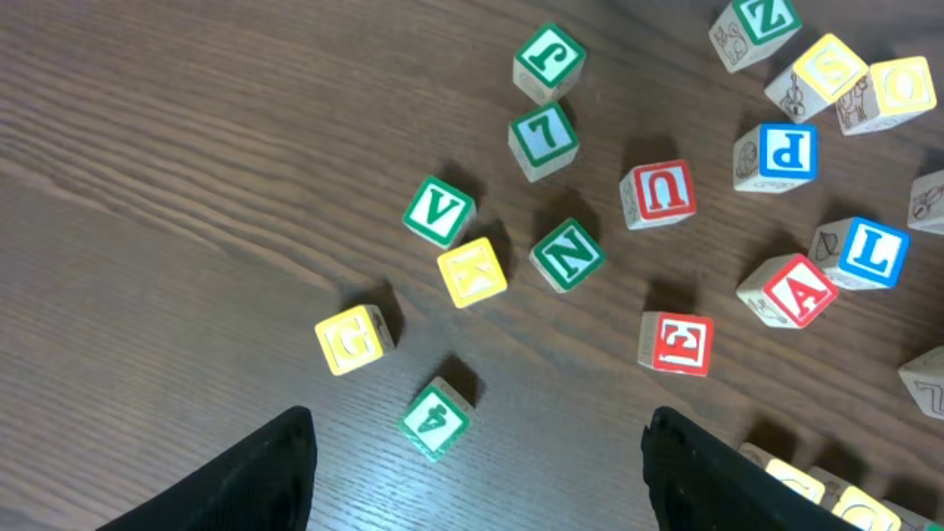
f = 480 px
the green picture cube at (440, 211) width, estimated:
0.032 meters
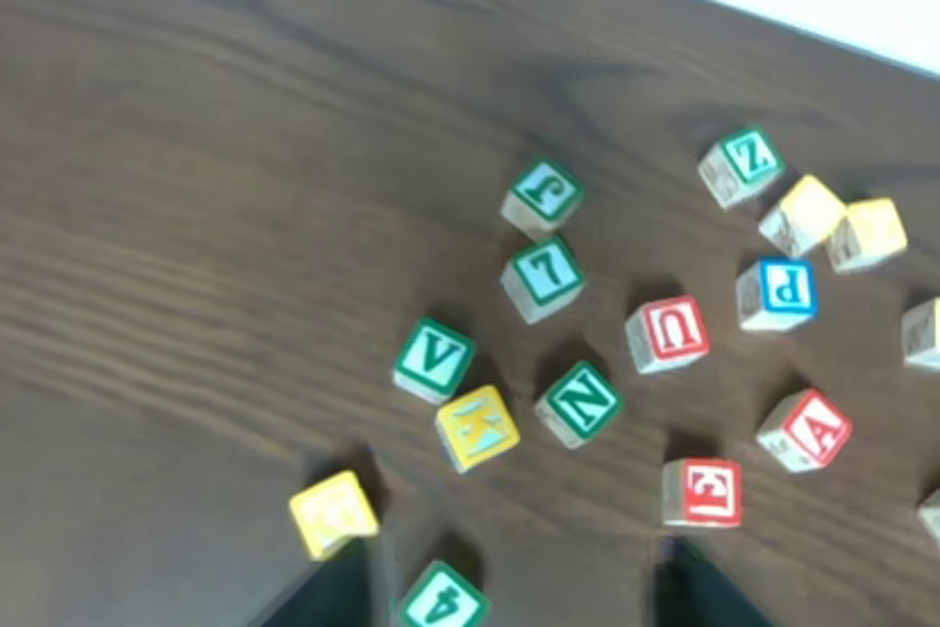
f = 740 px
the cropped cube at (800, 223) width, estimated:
0.040 meters
